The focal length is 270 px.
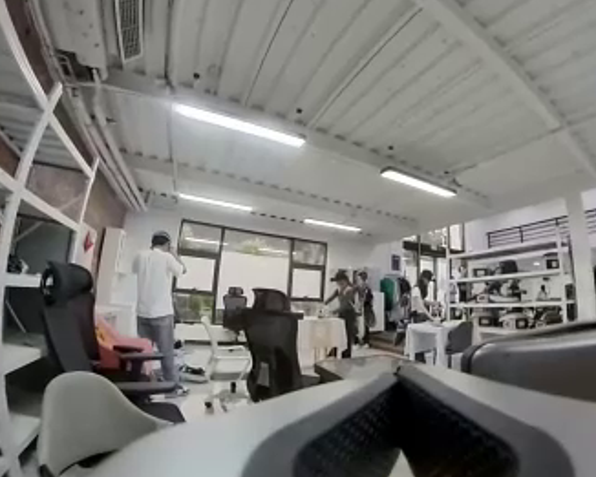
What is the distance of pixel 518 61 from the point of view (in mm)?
1366

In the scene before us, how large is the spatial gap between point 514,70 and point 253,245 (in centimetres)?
476.9

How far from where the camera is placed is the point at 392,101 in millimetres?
2214

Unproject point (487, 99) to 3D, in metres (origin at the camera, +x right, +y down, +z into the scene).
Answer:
(1.585, -1.269, 1.870)

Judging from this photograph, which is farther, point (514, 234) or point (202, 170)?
point (514, 234)

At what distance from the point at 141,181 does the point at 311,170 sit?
2.966m

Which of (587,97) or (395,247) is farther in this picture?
(395,247)

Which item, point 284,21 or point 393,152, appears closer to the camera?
point 284,21

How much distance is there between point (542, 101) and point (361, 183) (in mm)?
2714

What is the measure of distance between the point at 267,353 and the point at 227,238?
368.5 centimetres

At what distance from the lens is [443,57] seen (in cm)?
160.6

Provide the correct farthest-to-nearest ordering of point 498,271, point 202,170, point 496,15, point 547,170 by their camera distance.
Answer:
1. point 202,170
2. point 498,271
3. point 547,170
4. point 496,15

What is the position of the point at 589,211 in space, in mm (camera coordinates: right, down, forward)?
(8316, -824, 5060)

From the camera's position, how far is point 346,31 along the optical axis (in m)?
1.623

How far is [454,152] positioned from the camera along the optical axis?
2806mm

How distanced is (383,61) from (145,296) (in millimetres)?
2887

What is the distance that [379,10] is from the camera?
1.396 meters

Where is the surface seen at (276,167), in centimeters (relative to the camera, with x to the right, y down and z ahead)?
(-31.0, -97.8, 384.4)

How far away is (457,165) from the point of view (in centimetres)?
305.0

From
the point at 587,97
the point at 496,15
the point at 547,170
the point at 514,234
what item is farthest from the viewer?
the point at 514,234

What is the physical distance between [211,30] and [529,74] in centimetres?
242.7

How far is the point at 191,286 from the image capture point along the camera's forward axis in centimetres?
519.9

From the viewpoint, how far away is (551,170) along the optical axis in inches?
100.00
